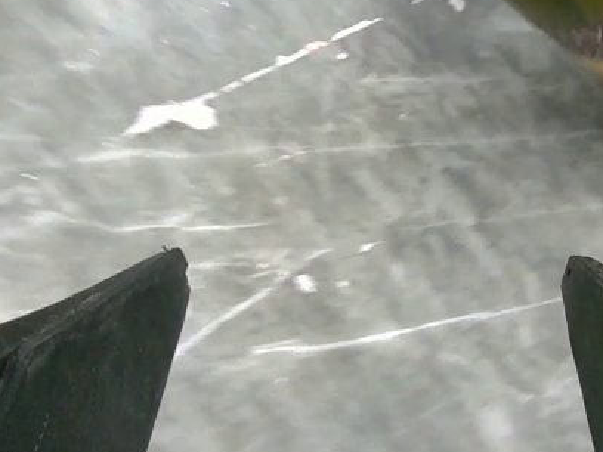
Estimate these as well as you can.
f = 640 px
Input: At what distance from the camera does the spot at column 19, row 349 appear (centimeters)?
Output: The spot at column 19, row 349 sits about 9.7 cm away.
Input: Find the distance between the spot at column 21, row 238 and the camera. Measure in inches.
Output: Somewhere near 9.9 in.
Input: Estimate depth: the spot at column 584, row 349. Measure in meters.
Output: 0.127 m or so.
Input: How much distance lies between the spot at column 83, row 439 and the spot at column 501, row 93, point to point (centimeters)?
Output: Approximately 23.1 cm.
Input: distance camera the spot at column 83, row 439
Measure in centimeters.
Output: I'd estimate 11.0 cm.
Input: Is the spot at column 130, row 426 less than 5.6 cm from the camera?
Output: No
